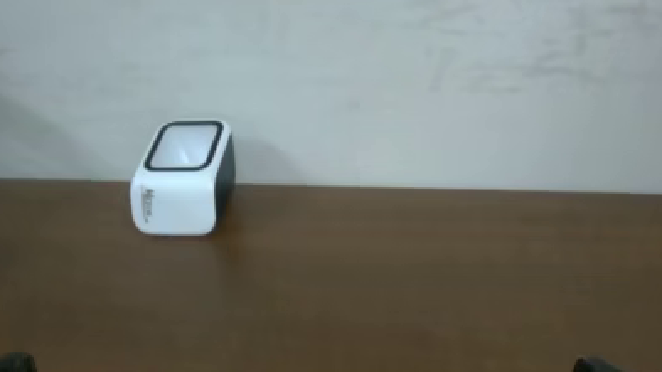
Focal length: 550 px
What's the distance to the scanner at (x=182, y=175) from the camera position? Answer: Somewhere near 54.3 cm.
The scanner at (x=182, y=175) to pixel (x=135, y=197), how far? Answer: It's about 5.5 cm.
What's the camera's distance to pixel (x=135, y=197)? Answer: It's roughly 54.7 cm from the lens.
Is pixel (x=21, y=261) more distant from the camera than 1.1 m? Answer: No.
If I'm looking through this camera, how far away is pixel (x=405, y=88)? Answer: Depth: 60.6 cm.
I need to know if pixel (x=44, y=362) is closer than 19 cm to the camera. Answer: No.
